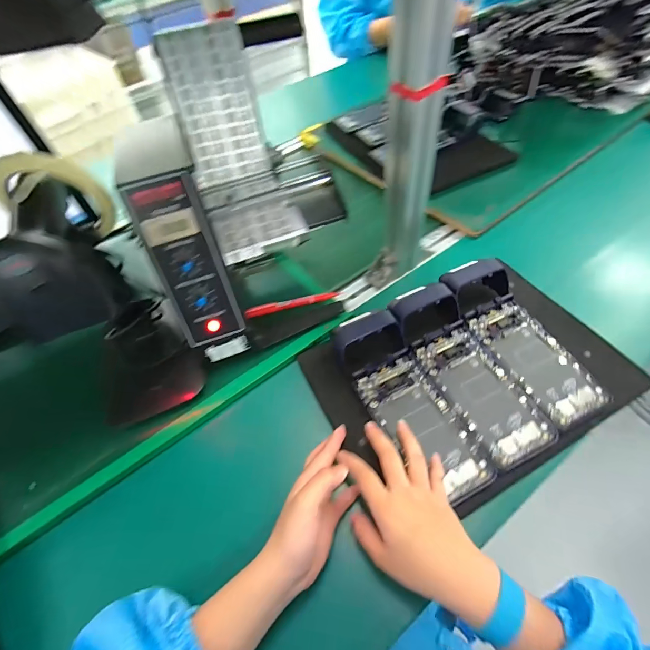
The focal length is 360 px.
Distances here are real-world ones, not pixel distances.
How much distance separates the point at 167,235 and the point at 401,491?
0.323m

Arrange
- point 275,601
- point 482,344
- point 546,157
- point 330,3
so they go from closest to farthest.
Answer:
point 275,601 → point 482,344 → point 546,157 → point 330,3

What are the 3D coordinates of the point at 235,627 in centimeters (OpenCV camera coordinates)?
(-6.6, 22.3, 26.3)

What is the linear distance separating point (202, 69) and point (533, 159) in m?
0.826

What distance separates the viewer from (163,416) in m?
0.430

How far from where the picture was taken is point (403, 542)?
0.287 meters

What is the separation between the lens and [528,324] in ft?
1.477

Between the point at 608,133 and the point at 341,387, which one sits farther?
the point at 608,133

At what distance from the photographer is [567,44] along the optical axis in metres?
0.760

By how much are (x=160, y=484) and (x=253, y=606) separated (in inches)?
8.80

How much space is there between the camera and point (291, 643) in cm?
30.8

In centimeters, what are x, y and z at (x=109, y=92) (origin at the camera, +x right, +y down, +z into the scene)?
(-67.2, -72.6, 111.6)

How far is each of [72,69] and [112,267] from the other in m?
1.622

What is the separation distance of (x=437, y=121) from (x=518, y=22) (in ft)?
2.506

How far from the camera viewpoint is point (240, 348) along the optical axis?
439 millimetres

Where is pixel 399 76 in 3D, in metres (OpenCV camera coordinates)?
(0.071, -0.238, 0.342)

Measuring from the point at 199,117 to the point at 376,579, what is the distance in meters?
0.505

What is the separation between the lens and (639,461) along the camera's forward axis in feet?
3.664

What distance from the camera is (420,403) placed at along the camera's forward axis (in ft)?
1.313

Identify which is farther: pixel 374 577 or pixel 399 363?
pixel 399 363

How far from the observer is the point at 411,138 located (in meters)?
0.378

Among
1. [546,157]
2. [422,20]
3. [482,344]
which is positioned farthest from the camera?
[546,157]

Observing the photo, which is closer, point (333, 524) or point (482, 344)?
point (333, 524)
